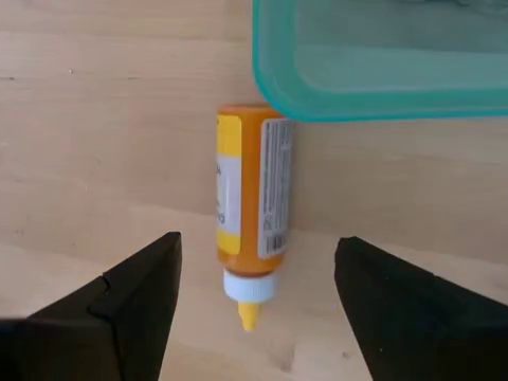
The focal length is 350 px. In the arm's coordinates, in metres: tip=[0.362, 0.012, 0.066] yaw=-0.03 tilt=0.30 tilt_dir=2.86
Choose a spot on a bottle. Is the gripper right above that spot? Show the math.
Bottle: pixel (251, 201)
Spot straight below the gripper: (284, 198)
Gap right in the image: about -0.013 m
Gap up in the image: about 0.000 m
Image right, in the arm's axes = (cos(yaw), sin(yaw)) = (cos(-0.03), sin(-0.03)) = (1.000, -0.030)
Image up, in the arm's axes = (-sin(yaw), cos(yaw)) = (0.030, 1.000)
Move = gap right * image right + gap up * image up = -0.013 * (1.000, -0.030) + 0.000 * (0.030, 1.000) = (-0.013, 0.000) m
New position = tip + move = (0.362, 0.012) + (-0.013, 0.000) = (0.349, 0.012) m
Length of the move = sqrt((-0.013)^2 + 0.000^2) = 0.013 m
Lined up (within 0.02 m)? 0.013 < 0.02, so yes
